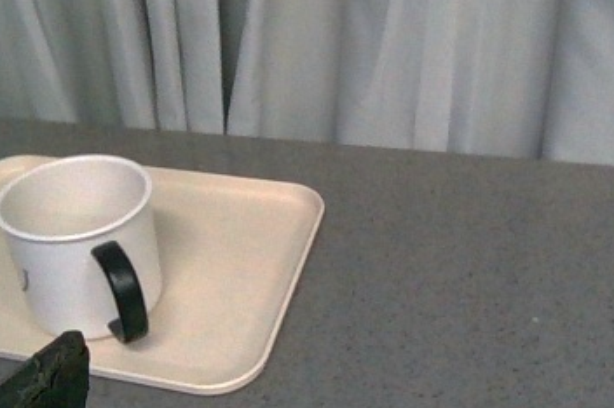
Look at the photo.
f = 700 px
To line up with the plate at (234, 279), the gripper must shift left.
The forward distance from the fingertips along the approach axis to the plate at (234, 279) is 0.320 meters.
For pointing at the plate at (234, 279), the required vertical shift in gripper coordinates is down.
